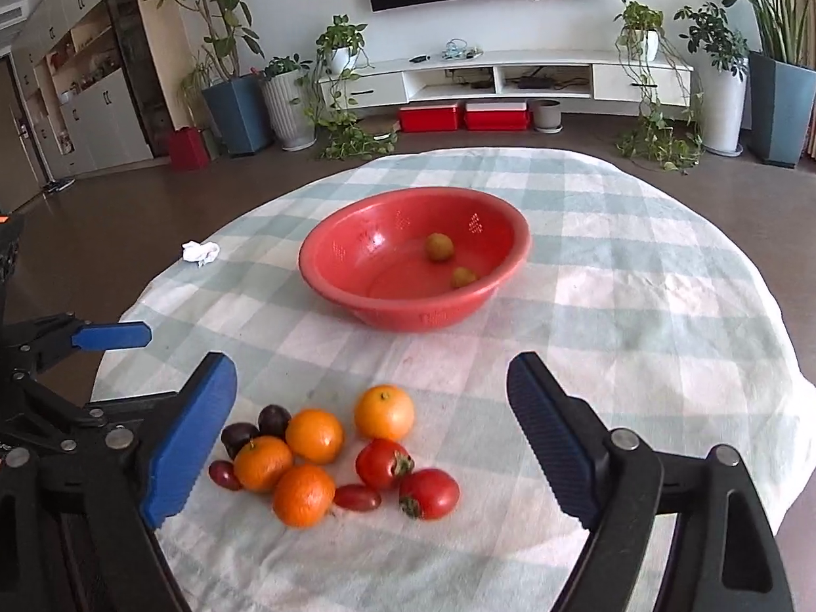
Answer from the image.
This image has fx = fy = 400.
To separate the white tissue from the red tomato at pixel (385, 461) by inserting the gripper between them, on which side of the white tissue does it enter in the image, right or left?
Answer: right
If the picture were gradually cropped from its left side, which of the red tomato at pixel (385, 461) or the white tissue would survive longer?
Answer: the red tomato
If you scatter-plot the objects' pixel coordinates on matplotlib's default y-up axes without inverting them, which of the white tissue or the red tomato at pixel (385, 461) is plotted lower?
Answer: the white tissue
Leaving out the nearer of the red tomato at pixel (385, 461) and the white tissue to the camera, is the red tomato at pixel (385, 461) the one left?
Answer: no
